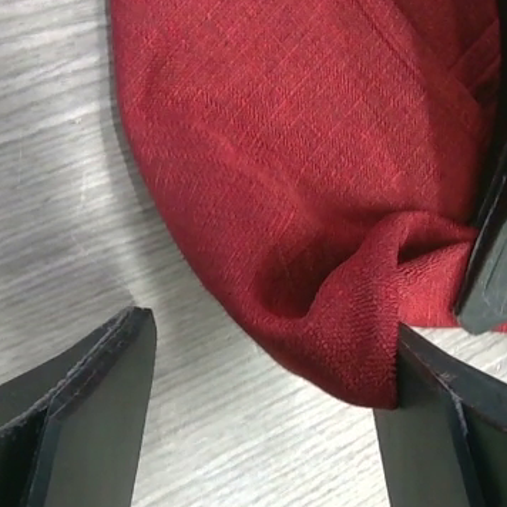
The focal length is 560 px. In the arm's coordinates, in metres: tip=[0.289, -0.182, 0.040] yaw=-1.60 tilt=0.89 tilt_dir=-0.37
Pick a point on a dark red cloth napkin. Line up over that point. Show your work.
Dark red cloth napkin: pixel (306, 56)
Going straight down, the gripper lands at: (259, 326)
Gap right in the image ≈ 0.025 m
Gap up in the image ≈ 0.080 m
Image right, in the arm's axes = (cos(yaw), sin(yaw)) = (cos(-1.60), sin(-1.60)) = (-0.029, -1.000)
Image up, in the arm's axes = (-sin(yaw), cos(yaw)) = (1.000, -0.029)
Move = gap right * image right + gap up * image up = 0.025 * (-0.029, -1.000) + 0.080 * (1.000, -0.029) = (0.079, -0.027) m
Goal = tip + move = (0.289, -0.182) + (0.079, -0.027) = (0.368, -0.209) m
Distance to move = sqrt(0.079^2 + (-0.027)^2) = 0.083 m
Lined up already (within 0.02 m)? 0.083 >= 0.02, so no
